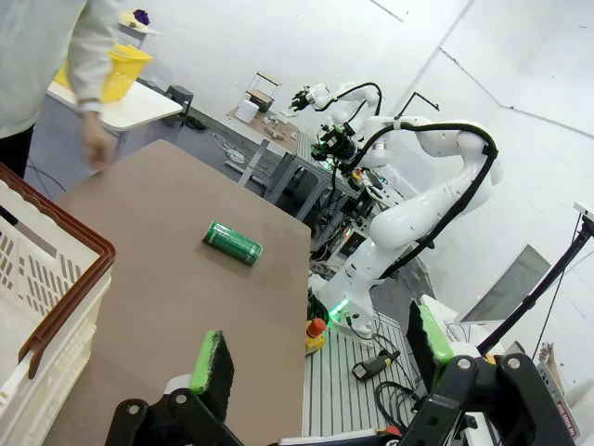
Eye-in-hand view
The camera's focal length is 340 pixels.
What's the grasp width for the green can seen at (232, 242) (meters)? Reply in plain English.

To grasp the green can seen at (232, 242), the gripper must open about 0.055 meters.

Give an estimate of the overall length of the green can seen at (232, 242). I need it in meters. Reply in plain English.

A ruler laid along the green can seen at (232, 242) would read about 0.128 meters.

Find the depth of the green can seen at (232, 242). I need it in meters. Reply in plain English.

Looking through the camera, the green can seen at (232, 242) is about 0.745 meters away.

